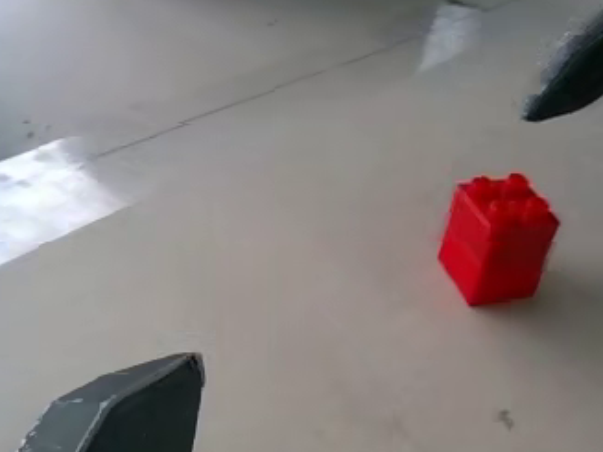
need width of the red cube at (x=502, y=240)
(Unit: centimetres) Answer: The real width of the red cube at (x=502, y=240) is roughly 4.1 cm.
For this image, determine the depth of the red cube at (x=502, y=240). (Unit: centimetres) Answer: Looking through the camera, the red cube at (x=502, y=240) is about 26.2 cm away.
